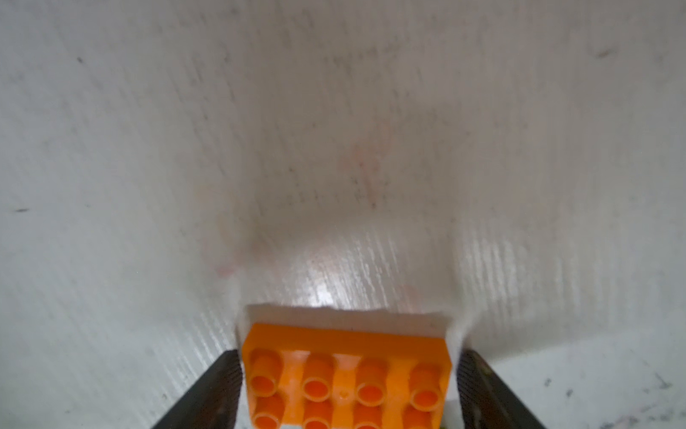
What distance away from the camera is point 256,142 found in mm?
80

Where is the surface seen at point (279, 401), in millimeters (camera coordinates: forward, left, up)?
(91, 20, -55)

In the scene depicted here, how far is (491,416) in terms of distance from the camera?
0.264 feet

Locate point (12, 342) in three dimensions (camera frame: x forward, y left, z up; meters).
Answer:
(0.109, 0.124, -0.045)

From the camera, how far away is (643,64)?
0.228ft

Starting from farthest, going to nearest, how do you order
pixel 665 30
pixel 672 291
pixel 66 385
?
pixel 66 385 → pixel 672 291 → pixel 665 30

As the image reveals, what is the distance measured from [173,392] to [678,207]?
17.8 centimetres

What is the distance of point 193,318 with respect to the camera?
0.332 feet

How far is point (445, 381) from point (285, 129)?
0.276ft

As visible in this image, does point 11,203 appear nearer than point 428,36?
No

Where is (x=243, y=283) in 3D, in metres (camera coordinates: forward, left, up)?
(0.095, 0.033, -0.021)

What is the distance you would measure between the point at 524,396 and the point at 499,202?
0.073 m

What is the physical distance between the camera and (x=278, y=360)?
88 millimetres

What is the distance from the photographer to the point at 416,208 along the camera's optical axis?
84mm

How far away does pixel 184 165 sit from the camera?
8.3cm

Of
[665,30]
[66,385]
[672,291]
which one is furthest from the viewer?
[66,385]

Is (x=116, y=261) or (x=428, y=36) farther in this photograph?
(x=116, y=261)

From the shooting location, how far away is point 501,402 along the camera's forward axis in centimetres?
7.5

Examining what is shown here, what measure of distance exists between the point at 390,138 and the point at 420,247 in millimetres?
32

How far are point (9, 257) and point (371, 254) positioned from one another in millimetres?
121

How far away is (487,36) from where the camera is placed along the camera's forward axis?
69mm
